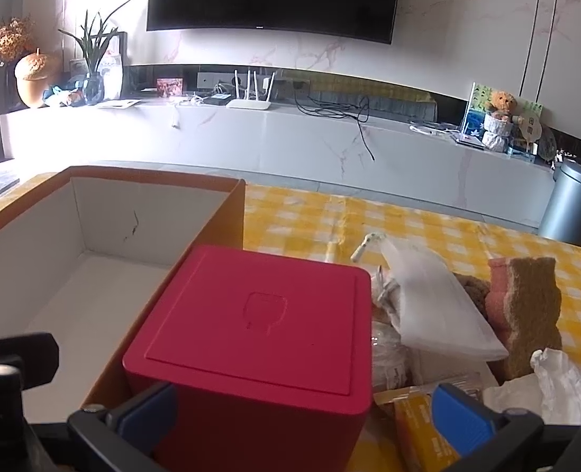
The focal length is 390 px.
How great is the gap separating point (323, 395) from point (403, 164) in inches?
65.97

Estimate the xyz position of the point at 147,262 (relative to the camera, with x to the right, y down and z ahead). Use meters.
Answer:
(-0.162, 0.026, 0.429)

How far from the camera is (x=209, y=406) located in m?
0.166

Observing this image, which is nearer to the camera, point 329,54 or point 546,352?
point 546,352

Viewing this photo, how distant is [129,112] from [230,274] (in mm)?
1868

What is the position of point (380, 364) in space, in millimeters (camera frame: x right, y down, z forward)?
(65, 92, 270)

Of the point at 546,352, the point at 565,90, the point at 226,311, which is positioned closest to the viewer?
the point at 226,311

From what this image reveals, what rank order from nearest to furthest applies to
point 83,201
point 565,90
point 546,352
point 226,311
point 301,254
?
1. point 226,311
2. point 546,352
3. point 83,201
4. point 301,254
5. point 565,90

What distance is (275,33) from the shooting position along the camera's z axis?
1.771 metres

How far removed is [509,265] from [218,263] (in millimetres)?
230

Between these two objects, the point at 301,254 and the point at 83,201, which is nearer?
the point at 83,201

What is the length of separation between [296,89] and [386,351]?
5.968 feet

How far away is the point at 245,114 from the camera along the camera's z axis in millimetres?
1736

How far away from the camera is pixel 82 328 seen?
334mm

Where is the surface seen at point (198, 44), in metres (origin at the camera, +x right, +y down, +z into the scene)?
(-0.478, -1.009, 1.855)

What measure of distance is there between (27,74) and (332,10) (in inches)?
66.01

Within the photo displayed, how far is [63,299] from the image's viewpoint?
1.207 ft

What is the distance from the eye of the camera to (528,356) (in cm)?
28.0

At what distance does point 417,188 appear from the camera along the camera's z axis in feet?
5.740

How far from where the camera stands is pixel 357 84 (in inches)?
72.96

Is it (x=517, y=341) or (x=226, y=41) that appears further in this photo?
(x=226, y=41)

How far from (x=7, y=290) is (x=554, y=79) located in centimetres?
221.1

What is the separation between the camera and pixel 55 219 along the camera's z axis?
38.0 centimetres
